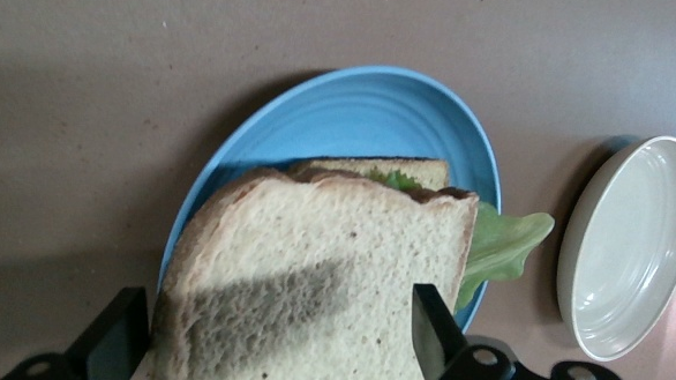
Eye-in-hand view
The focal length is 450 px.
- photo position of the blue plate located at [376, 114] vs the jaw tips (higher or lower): higher
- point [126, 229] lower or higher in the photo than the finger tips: higher
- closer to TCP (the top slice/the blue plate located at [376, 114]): the top slice
